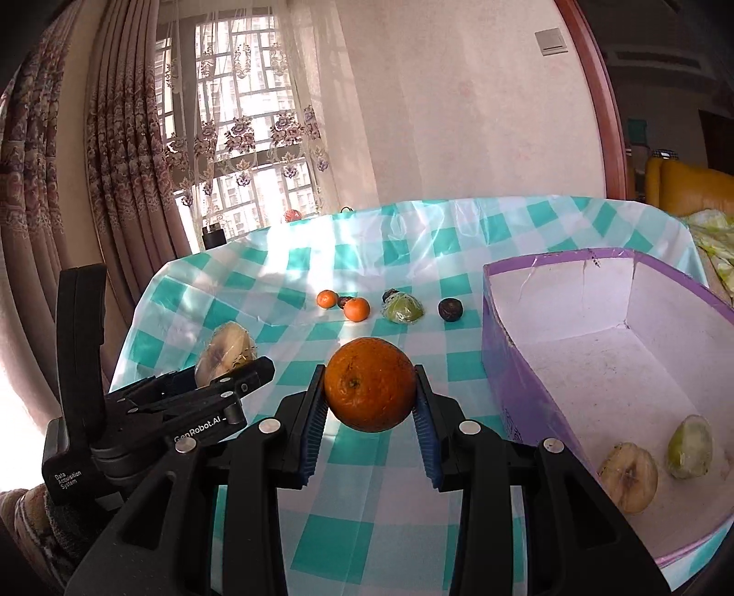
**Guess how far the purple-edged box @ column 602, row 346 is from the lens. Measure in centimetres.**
26.7 centimetres

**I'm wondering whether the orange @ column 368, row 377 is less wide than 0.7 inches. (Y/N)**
N

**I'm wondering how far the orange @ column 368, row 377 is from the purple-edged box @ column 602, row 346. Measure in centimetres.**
34.5 centimetres

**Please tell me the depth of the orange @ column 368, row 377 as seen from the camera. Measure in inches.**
3.8 inches

